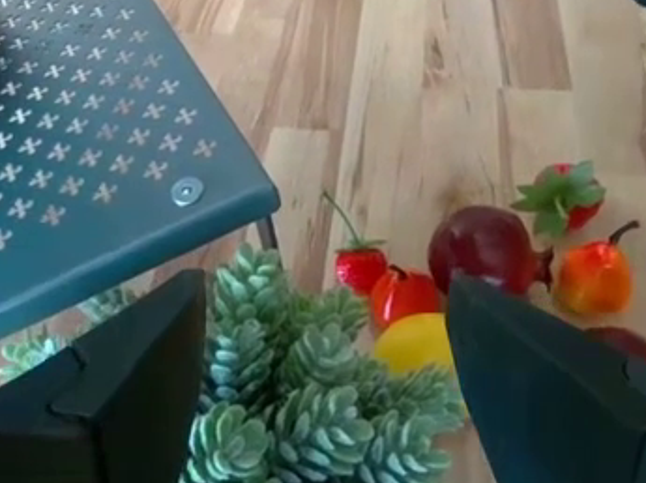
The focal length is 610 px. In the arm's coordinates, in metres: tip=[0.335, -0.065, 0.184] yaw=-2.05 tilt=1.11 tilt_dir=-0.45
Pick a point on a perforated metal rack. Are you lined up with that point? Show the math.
Perforated metal rack: pixel (72, 169)
Where the gripper would land if it went straight down: (329, 407)
Offset right in the image: about -0.076 m
Offset up in the image: about 0.077 m
Image right, in the arm's axes = (cos(yaw), sin(yaw)) = (cos(-2.05), sin(-2.05)) = (-0.461, -0.887)
Image up, in the arm's axes = (-sin(yaw), cos(yaw)) = (0.887, -0.461)
Move = offset right * image right + offset up * image up = -0.076 * (-0.461, -0.887) + 0.077 * (0.887, -0.461) = (0.103, 0.032) m
New position = tip + move = (0.335, -0.065) + (0.103, 0.032) = (0.438, -0.033) m
Length of the move = sqrt(0.103^2 + 0.032^2) = 0.108 m
Lined up (within 0.02 m)? 0.108 >= 0.02, so no
